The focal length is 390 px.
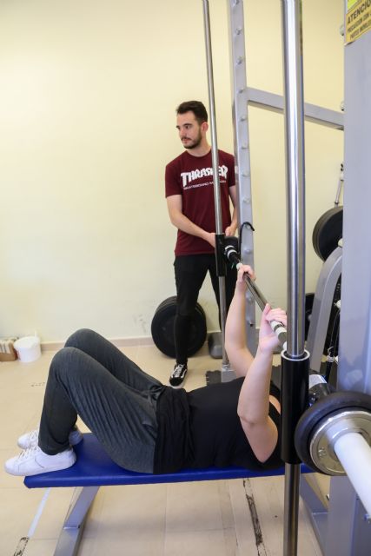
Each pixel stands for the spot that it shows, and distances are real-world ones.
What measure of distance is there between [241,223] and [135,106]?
51.2 inches

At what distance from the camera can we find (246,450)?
3.76 ft

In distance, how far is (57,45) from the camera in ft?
7.87

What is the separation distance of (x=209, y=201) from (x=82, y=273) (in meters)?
1.10

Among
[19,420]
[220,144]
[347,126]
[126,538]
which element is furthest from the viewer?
[220,144]

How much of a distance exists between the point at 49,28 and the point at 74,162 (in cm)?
78

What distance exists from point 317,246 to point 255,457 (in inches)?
45.8

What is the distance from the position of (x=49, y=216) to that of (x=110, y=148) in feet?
2.06

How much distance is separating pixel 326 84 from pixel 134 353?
7.18 ft

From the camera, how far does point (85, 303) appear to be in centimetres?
285

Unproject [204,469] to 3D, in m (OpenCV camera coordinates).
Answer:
(0.06, 0.57, 1.17)

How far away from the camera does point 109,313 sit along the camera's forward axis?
2.87 metres

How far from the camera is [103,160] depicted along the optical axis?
101 inches

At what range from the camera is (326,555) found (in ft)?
2.94

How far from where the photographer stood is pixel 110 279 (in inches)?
110

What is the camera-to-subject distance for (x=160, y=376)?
2.48 m

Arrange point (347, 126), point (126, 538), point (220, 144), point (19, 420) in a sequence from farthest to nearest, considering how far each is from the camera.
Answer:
point (220, 144) → point (19, 420) → point (126, 538) → point (347, 126)

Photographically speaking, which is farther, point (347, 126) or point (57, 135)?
point (57, 135)

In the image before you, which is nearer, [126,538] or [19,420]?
[126,538]

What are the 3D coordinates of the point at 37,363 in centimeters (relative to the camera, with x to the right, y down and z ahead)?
(-104, 60, 276)

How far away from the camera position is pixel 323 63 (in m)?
2.45

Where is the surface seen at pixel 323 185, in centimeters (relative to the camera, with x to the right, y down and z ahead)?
(93, -62, 264)
